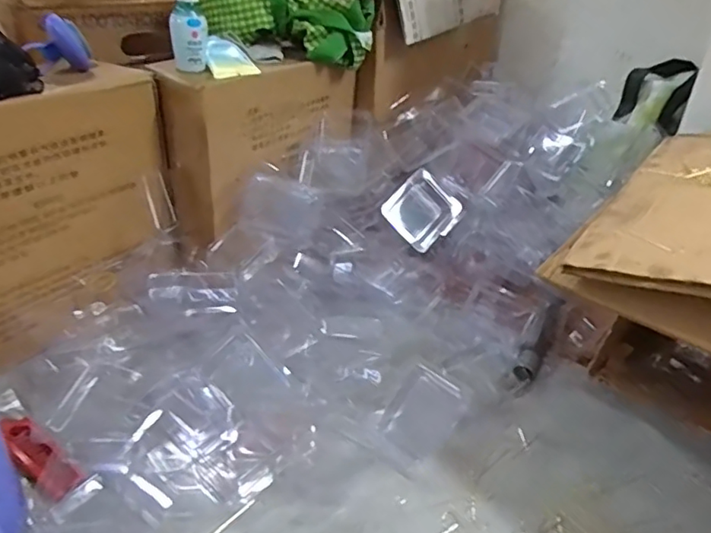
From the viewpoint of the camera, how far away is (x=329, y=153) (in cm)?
77.0

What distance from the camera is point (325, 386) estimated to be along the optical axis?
23.15 inches

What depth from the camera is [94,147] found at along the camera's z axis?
0.611 metres

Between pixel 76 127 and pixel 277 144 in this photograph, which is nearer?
pixel 76 127

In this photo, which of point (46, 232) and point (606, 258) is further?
point (46, 232)

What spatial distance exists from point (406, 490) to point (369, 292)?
10.39 inches

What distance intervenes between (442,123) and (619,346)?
366 millimetres

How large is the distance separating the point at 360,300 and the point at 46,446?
36.2 centimetres

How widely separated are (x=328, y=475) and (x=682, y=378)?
0.422 meters

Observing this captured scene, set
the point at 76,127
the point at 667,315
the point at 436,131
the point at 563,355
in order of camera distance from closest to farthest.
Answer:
the point at 667,315 → the point at 76,127 → the point at 563,355 → the point at 436,131

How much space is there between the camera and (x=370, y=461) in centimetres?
54.4

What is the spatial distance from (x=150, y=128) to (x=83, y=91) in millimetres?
83

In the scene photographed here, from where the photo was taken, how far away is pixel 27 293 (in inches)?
23.94

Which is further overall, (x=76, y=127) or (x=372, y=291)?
(x=372, y=291)

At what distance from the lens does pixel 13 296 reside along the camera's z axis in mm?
596

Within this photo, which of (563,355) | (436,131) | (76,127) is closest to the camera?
(76,127)

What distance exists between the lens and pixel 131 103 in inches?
24.57

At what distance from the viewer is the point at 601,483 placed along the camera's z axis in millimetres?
542

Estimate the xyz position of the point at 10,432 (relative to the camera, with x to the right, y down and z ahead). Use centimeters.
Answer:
(-31.9, 15.3, 54.6)

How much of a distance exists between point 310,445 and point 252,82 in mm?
409

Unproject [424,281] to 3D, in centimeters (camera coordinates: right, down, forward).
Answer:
(8.9, 1.9, 72.7)

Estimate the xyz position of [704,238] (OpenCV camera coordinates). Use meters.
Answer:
(0.289, -0.023, 0.462)

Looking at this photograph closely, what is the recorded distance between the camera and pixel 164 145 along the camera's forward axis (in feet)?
2.198
